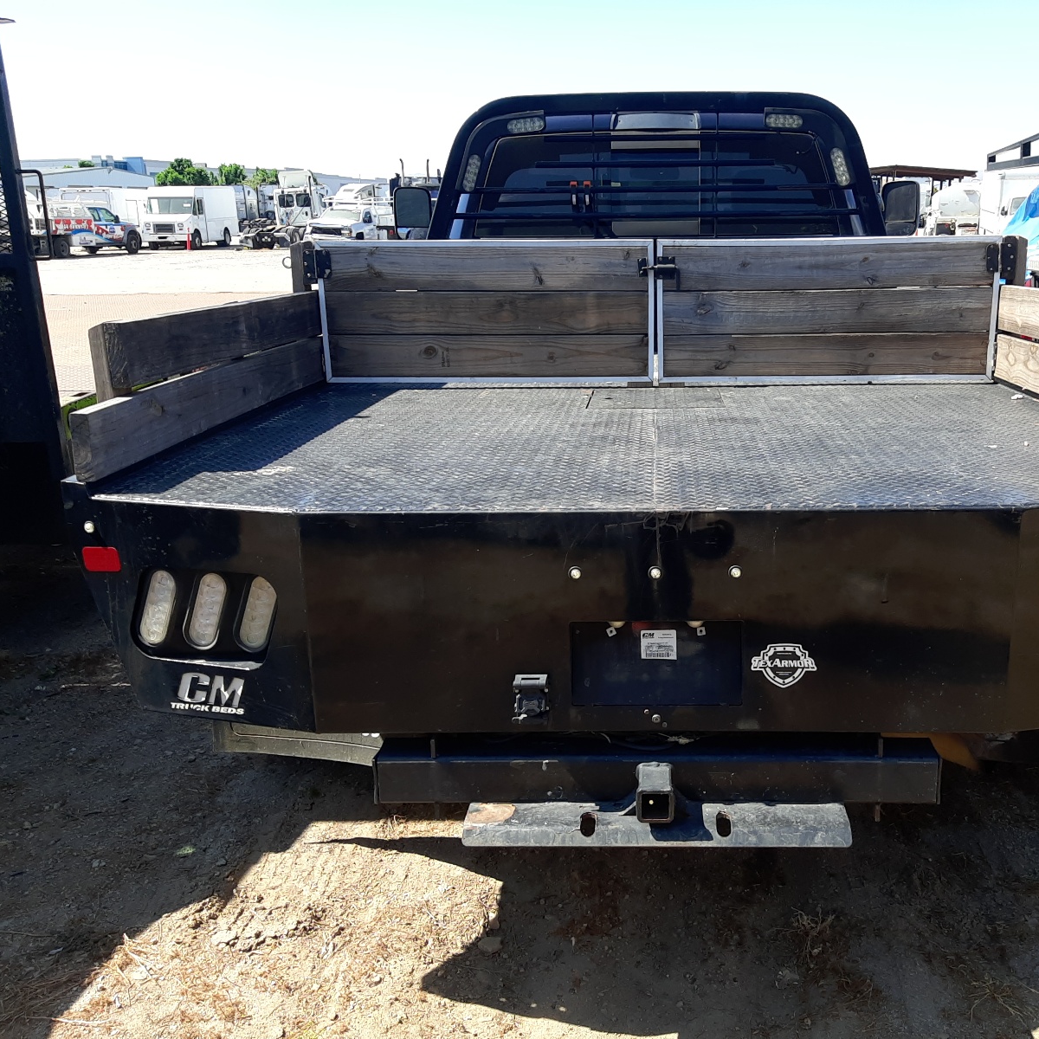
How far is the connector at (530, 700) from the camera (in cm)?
201.8
